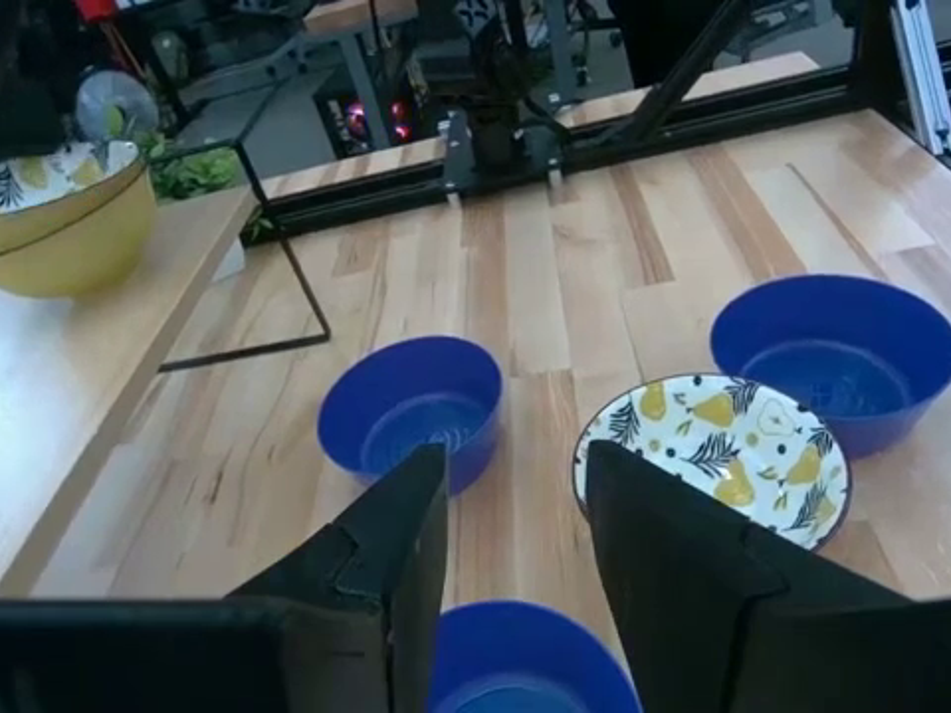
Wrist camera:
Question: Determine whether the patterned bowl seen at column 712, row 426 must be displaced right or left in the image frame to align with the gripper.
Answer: Left.

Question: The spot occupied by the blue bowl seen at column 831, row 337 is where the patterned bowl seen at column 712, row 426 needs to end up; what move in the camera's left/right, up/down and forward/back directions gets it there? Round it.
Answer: Right 4 inches; up 2 inches; forward 2 inches.

